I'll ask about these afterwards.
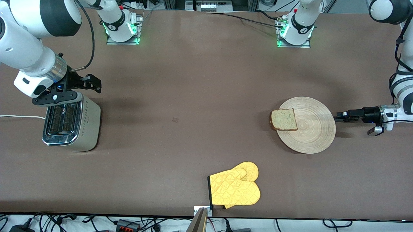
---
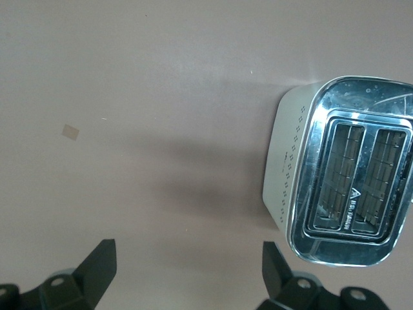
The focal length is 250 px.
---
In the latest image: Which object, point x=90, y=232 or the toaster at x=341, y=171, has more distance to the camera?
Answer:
point x=90, y=232
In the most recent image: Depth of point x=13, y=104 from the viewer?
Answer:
47.5 centimeters
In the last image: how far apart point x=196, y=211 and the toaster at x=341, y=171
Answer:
29.0 centimeters
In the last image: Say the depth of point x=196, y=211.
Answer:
51.8 centimeters
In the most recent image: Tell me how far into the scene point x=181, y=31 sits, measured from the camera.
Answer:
45.1 centimeters
